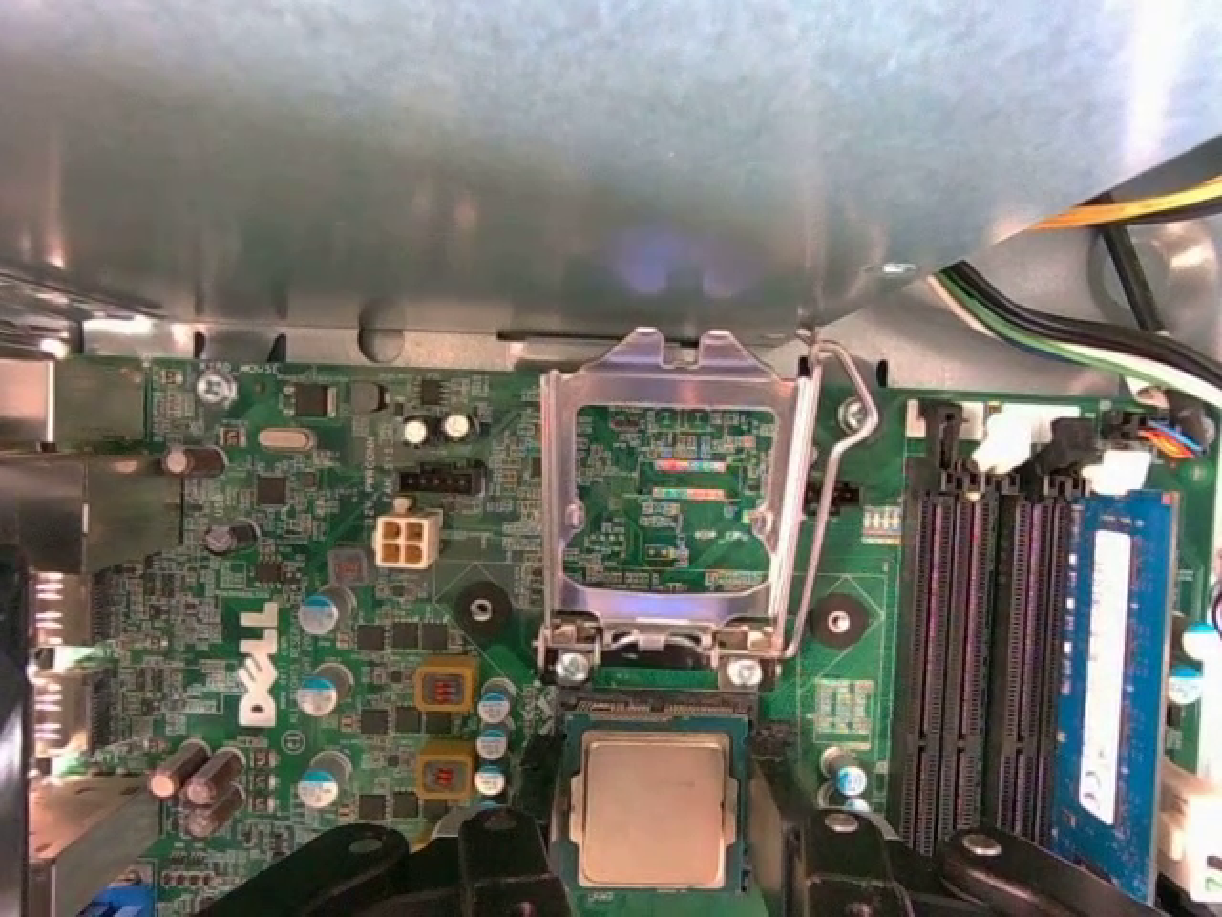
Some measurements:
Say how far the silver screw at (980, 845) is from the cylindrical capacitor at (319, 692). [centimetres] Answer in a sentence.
A string stretched from the silver screw at (980, 845) to the cylindrical capacitor at (319, 692) would measure 11.8 cm.
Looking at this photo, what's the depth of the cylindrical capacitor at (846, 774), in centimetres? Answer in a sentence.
Looking through the camera, the cylindrical capacitor at (846, 774) is about 15.3 cm away.
